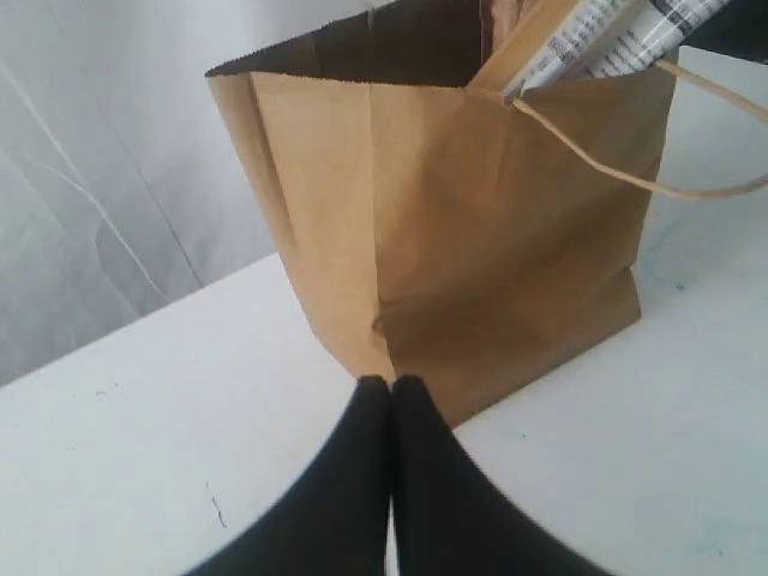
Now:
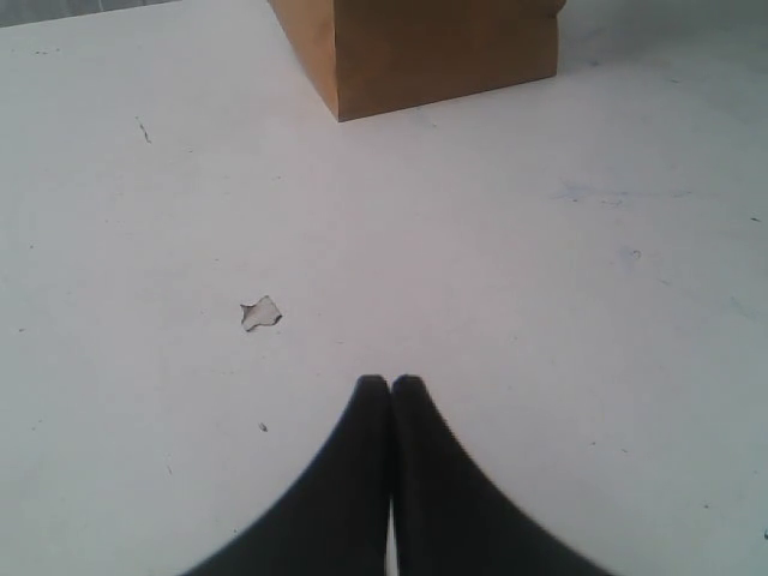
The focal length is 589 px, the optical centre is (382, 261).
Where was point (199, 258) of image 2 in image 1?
out of view
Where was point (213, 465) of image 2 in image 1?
out of view
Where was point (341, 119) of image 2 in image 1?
hidden
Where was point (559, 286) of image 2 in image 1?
out of view
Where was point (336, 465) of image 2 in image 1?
on the gripper
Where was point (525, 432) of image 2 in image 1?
out of view
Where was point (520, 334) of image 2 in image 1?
out of view
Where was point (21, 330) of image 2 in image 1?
out of view
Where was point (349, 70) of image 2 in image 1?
hidden
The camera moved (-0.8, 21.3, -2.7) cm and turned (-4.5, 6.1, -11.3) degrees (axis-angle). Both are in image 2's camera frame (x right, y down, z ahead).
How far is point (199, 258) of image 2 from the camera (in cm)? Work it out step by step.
Match in image 1: out of view, so can't triangulate
Depth by eye ≈ 34.4 cm
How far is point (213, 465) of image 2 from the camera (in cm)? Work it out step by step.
Match in image 1: out of view, so can't triangulate
Depth by eye ≈ 24.9 cm
